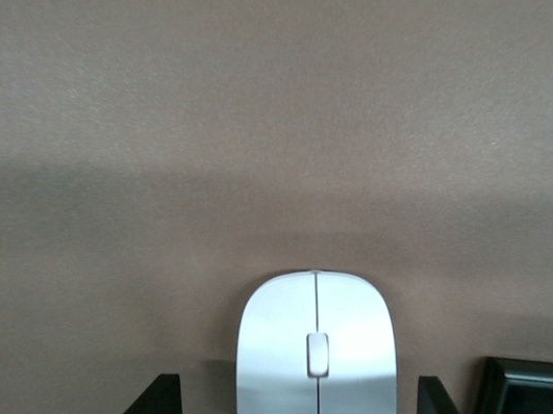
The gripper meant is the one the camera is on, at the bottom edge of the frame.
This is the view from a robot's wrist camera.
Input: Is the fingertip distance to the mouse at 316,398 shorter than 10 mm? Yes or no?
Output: No.
